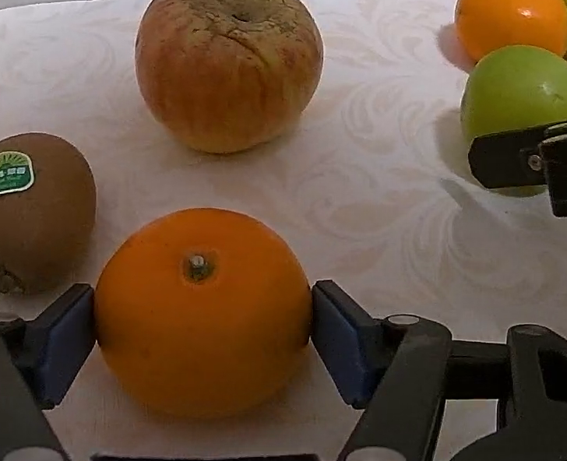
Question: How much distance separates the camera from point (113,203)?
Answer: 0.208 metres

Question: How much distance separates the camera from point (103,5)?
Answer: 0.299 metres

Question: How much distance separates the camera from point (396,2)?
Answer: 0.316 metres

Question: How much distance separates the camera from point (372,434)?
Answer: 0.073 metres

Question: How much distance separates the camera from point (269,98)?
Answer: 0.194 metres

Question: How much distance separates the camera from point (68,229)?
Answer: 0.168 metres

